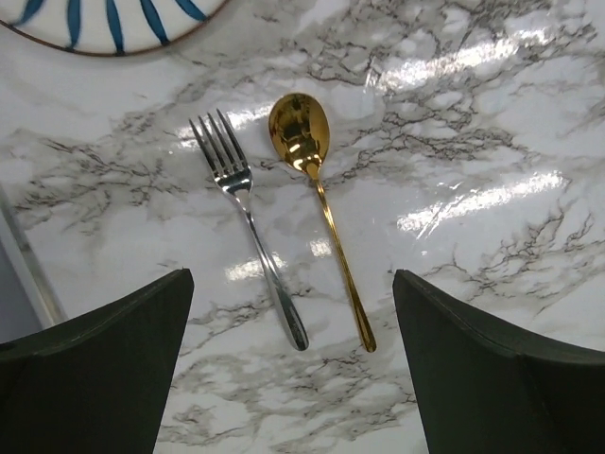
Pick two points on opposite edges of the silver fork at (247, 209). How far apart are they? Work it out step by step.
Physical size ≈ 18.8 cm
Endpoints: (208, 119), (307, 345)
Size in the image = √((307 - 208)² + (345 - 119)²) = 247 px
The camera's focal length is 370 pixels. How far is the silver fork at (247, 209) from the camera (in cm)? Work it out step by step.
Distance from the camera = focal length × physical size / size in the image = 370 × 18.8 / 247 = 28.2 cm
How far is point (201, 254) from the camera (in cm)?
27.5
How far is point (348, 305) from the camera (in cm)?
29.7
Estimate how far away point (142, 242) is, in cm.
26.9
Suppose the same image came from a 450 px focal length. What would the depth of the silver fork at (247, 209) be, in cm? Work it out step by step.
Distance from the camera = focal length × physical size / size in the image = 450 × 18.8 / 247 = 34.3 cm
